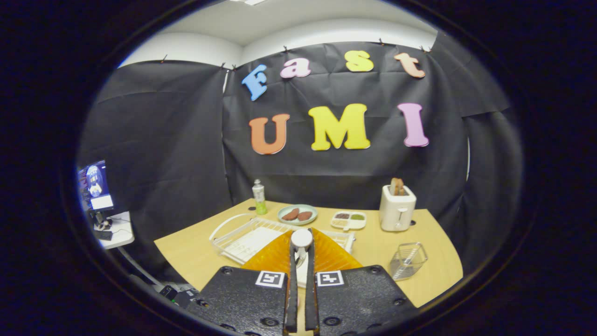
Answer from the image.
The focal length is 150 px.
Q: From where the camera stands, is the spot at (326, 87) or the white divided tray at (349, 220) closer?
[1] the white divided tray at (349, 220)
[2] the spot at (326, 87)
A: [1]
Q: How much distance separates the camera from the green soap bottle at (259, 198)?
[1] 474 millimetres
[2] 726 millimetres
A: [2]
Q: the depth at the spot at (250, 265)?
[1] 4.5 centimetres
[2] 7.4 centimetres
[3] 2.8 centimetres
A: [2]
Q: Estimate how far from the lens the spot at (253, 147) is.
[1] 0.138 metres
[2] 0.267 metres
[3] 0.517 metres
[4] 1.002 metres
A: [4]
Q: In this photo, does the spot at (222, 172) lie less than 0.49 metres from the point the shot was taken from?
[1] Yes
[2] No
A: [2]
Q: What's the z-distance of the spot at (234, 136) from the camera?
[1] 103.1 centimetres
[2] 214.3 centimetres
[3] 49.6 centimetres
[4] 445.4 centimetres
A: [1]
